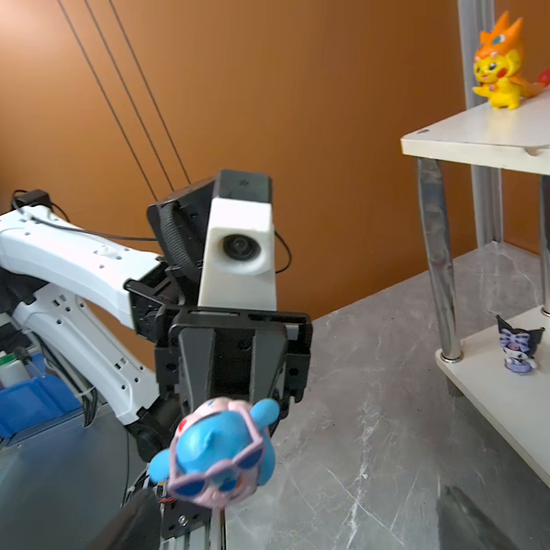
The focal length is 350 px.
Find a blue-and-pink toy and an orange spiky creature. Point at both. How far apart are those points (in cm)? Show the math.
Blue-and-pink toy: pixel (216, 463), depth ≈ 11.0 cm
Orange spiky creature: pixel (499, 57), depth ≈ 30.2 cm
Gap in the image plane ≈ 31.5 cm
Depth gap = 30.2 - 11.0 = 19.2 cm
Total distance = √(gap in the image plane² + depth gap²) = √(31.5² + 19.2²) = 36.9 cm
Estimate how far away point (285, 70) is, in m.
0.654
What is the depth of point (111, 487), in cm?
60.0
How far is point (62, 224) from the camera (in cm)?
37.9
